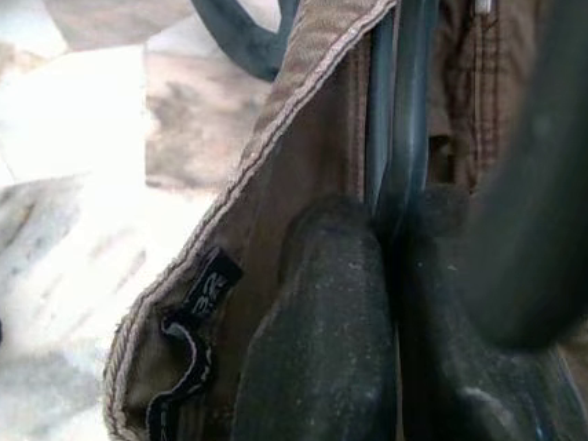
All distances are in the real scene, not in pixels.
> For the log: distance between the point at (106, 108) and the point at (395, 239)?
108.8 cm
> Estimate the distance from the camera to the point at (48, 58).
114.6 cm
> depth check: the point at (4, 79) vs the point at (442, 266), which is farther
The point at (4, 79)
> Please tell me the depth of the point at (344, 310) as seen from the camera.
6.7 cm
> camera to the point at (106, 108) distance pls
108.2 cm
> Distance of the point at (417, 15) from camera < 14 cm?
Yes
